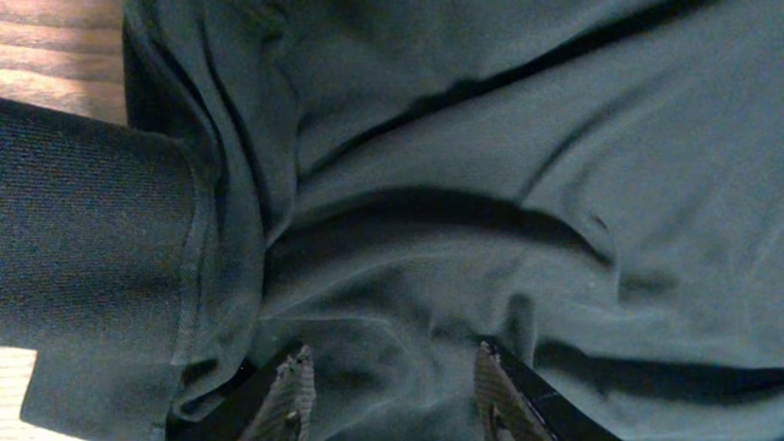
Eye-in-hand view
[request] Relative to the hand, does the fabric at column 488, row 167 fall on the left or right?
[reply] Right.
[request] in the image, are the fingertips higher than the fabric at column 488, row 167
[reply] No.
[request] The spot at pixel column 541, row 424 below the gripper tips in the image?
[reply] Yes.
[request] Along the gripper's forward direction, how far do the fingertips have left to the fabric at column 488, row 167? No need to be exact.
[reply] About 12 centimeters.
